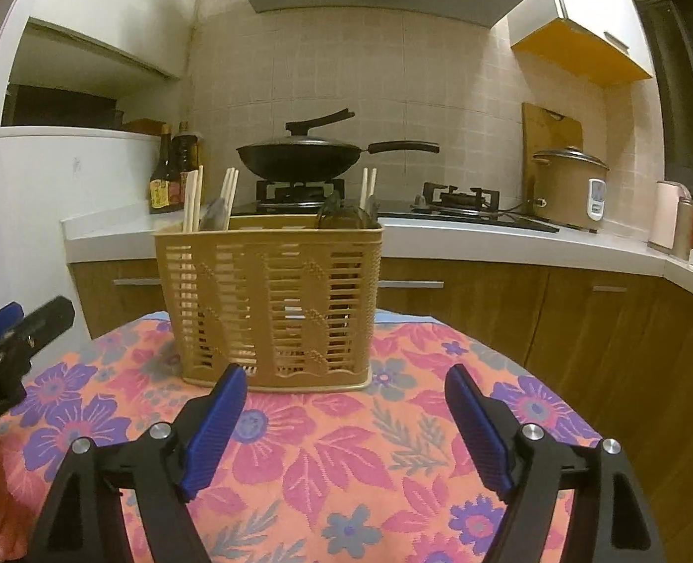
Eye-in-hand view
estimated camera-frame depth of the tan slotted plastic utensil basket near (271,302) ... 23.0 centimeters.
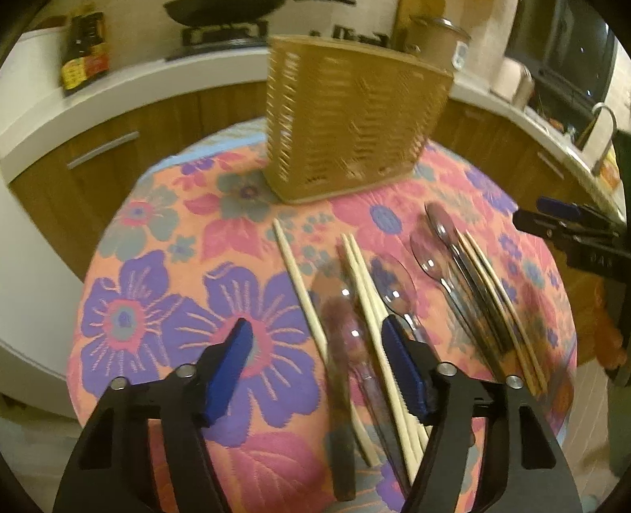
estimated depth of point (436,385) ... 6.8 centimeters.
